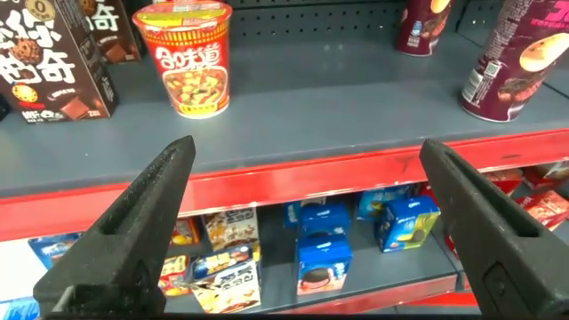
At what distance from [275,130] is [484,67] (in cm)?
24.9

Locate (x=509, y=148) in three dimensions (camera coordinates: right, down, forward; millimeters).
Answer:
(251, -19, 325)

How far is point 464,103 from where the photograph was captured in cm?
35.8

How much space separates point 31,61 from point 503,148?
0.48 meters

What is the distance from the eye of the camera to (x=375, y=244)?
64.7 centimetres

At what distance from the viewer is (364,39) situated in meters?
0.51

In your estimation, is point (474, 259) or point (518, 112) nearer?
point (474, 259)

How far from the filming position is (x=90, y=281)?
0.06m

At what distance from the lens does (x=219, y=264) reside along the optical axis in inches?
17.57

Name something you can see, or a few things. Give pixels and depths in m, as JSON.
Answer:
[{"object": "noodle cup", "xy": [188, 58], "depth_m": 0.270}]

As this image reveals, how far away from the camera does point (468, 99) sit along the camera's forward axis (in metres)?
0.35

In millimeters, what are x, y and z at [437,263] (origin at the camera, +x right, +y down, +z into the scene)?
(330, 210, 630)

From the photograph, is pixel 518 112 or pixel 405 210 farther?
pixel 405 210

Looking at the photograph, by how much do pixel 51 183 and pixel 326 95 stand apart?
0.29 m

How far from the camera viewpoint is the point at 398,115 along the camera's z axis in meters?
0.34

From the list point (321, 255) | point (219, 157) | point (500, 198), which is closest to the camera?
point (500, 198)

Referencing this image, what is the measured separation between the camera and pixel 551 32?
0.28m

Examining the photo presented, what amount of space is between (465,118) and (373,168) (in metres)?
0.15
